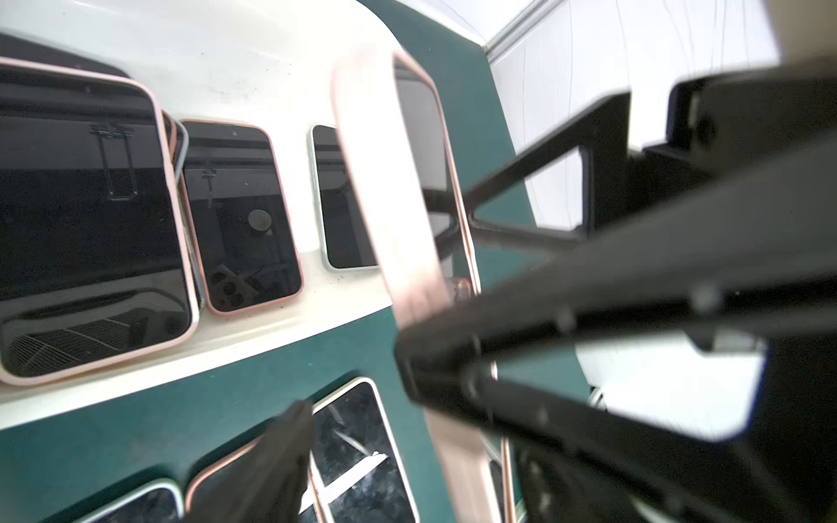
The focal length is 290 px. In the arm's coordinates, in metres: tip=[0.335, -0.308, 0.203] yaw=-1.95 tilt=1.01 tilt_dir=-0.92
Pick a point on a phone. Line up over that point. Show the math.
Phone: at (245, 249)
Spot straight below the gripper: (414, 419)
Offset right in the picture ≈ -0.033 m
Offset up in the picture ≈ 0.098 m
Picture right, in the arm's axes = (cos(yaw), sin(yaw)) = (cos(-1.95), sin(-1.95)) = (-0.370, -0.929)
Picture up, in the arm's axes = (-sin(yaw), cos(yaw)) = (0.929, -0.370)
Move = offset right × picture right + offset up × picture up = -0.033 × (-0.370, -0.929) + 0.098 × (0.929, -0.370) = (0.103, -0.006) m
Target = tip + move = (0.335, -0.308) + (0.103, -0.006) = (0.438, -0.314) m
Distance to move = √(0.103² + (-0.006)²) = 0.103 m
Lined up already (within 0.02 m)? 0.103 ≥ 0.02, so no
